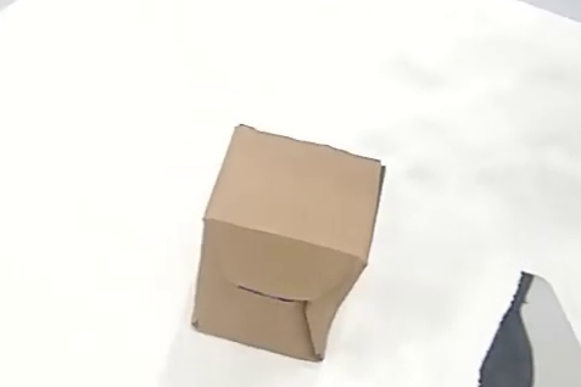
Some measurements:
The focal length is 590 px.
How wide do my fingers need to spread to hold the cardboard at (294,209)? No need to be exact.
Looks like 8 cm.
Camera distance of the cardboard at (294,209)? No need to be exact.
The cardboard at (294,209) sits about 27 cm away.
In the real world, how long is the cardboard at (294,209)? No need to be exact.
11 cm end to end.
